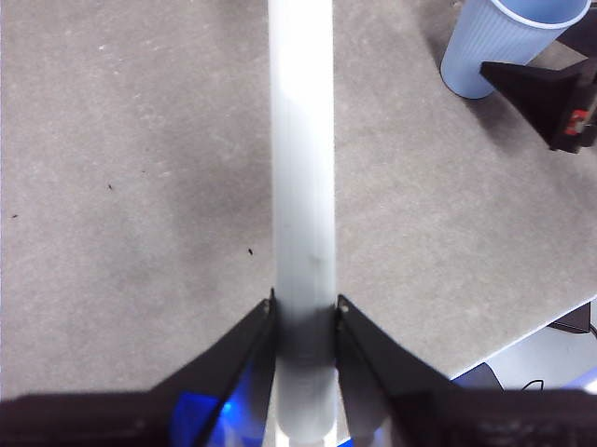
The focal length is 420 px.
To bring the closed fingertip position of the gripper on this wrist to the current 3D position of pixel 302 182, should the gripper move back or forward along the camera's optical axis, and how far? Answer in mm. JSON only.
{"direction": "back", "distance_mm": 18}

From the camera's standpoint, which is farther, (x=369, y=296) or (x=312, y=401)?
(x=369, y=296)

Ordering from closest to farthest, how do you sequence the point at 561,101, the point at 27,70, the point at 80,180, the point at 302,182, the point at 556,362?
the point at 302,182 → the point at 561,101 → the point at 80,180 → the point at 27,70 → the point at 556,362

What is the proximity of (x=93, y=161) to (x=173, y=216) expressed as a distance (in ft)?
0.265

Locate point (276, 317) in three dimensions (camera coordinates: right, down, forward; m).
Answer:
(-0.008, 0.027, 0.121)

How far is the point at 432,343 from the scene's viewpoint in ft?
1.066

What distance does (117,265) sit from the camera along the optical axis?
1.055 feet

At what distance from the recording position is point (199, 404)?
0.066 meters

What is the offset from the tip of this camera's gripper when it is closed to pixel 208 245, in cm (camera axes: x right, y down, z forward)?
(-7.6, -1.0, 20.0)

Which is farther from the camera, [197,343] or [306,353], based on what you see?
[197,343]

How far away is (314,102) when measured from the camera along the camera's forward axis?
11.4 cm

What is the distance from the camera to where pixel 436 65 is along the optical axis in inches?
16.03

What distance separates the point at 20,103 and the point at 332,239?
35.8cm

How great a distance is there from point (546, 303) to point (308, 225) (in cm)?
30.4

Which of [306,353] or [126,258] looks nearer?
[306,353]

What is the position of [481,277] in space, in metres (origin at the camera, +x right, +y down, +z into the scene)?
(0.143, 0.044, 0.344)

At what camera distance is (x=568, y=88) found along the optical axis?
0.296m

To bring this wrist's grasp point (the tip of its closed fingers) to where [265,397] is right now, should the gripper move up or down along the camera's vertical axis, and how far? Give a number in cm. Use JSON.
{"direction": "down", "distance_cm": 2.0}

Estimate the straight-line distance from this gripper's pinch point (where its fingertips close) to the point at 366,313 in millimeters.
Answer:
205

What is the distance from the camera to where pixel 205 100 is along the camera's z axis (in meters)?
0.373

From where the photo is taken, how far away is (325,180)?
11.6 cm

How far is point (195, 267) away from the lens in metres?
0.326

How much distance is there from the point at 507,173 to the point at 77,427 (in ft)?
1.283

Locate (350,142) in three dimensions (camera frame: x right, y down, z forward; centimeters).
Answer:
(3.9, -7.2, 37.2)

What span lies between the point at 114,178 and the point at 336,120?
19.3 cm

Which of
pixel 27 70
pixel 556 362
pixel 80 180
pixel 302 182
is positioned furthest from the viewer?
pixel 556 362

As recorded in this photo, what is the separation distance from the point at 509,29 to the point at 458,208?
0.139 m
